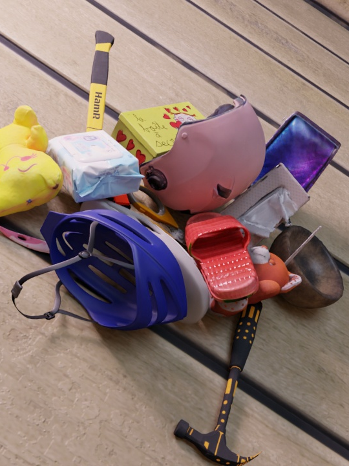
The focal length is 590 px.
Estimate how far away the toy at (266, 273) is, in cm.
98.6
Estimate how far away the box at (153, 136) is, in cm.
123.0
